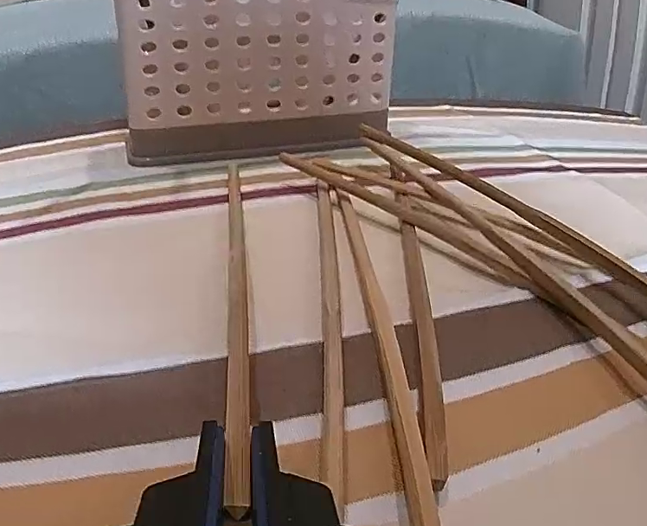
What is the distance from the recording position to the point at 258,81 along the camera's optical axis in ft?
1.042

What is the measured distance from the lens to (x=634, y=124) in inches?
21.64

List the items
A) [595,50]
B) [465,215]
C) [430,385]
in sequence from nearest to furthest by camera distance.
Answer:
1. [430,385]
2. [465,215]
3. [595,50]

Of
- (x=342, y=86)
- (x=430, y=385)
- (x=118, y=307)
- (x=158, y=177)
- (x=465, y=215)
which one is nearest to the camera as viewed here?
(x=430, y=385)

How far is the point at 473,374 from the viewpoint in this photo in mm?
174

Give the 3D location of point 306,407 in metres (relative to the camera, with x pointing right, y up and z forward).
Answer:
(-0.005, -0.043, 0.157)

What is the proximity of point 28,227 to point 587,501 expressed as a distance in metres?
0.272

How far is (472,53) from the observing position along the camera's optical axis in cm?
62.4

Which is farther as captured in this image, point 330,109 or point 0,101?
point 0,101

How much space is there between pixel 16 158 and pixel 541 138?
0.420 meters

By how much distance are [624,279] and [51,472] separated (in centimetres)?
24.8

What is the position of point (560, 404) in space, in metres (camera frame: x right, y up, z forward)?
(0.081, -0.045, 0.163)

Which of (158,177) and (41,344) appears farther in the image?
(158,177)

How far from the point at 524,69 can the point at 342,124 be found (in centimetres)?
43.5

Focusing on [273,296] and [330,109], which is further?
[330,109]

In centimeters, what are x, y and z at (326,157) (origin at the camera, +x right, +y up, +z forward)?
(0.3, 6.8, 34.3)

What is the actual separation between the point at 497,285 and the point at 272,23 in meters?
0.202

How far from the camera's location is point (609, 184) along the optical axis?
0.352 metres

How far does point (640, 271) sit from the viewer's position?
0.246 metres

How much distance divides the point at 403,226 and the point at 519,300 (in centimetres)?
7.1

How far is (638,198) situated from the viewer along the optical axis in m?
0.338

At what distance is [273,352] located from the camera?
0.580 feet

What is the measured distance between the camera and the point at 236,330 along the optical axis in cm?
18.0
